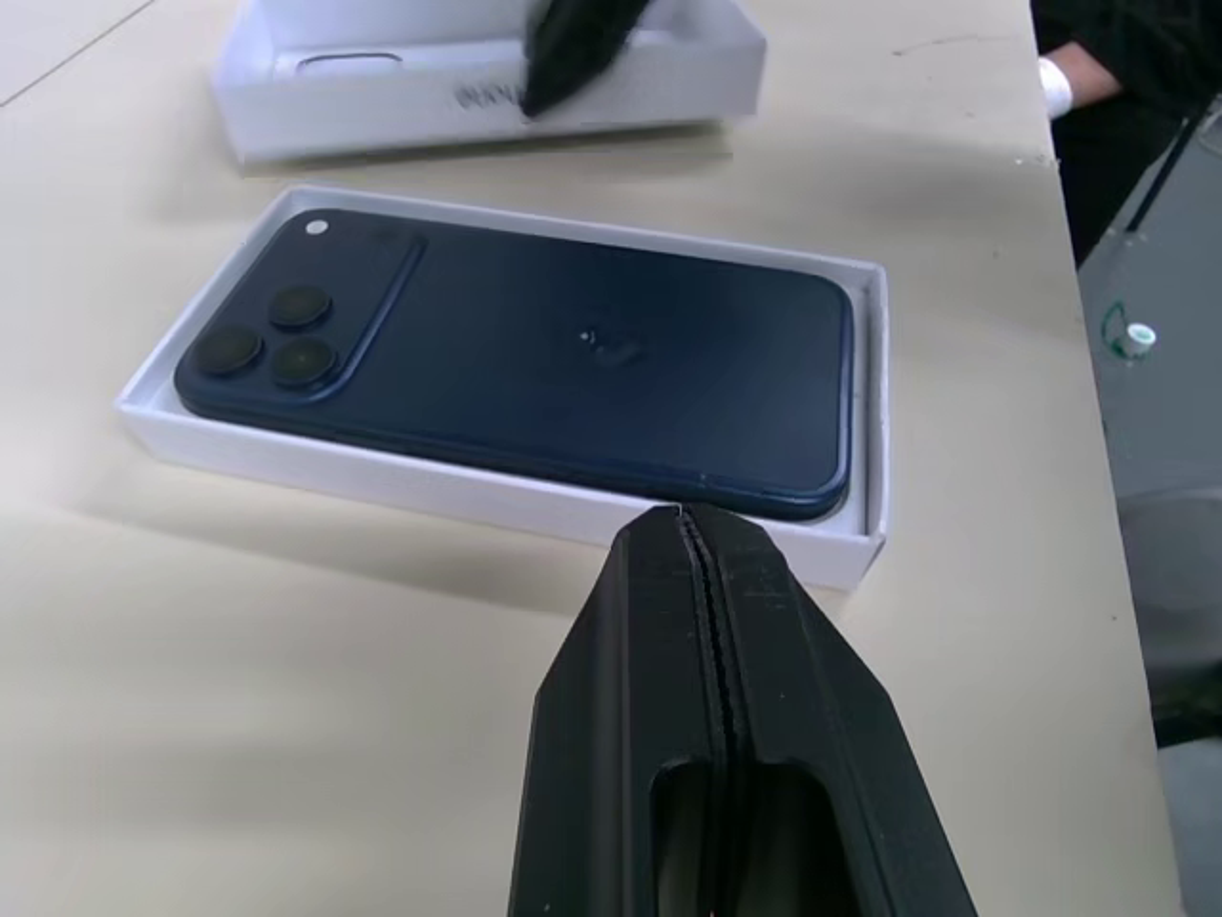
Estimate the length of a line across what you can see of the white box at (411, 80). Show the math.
Physical span ≈ 18.3 cm
Edge pixels: (212, 80), (760, 80)
Span in the image = 760 - 212 = 548 px
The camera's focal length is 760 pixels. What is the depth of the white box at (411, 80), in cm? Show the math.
Distance from the camera = focal length × physical span / span in the image = 760 × 18.3 / 548 = 25.4 cm
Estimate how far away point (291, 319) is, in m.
0.183
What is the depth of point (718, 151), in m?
0.263
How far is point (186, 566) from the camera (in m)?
0.165
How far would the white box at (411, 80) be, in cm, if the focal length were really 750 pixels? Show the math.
Distance from the camera = focal length × physical span / span in the image = 750 × 18.3 / 548 = 25.0 cm
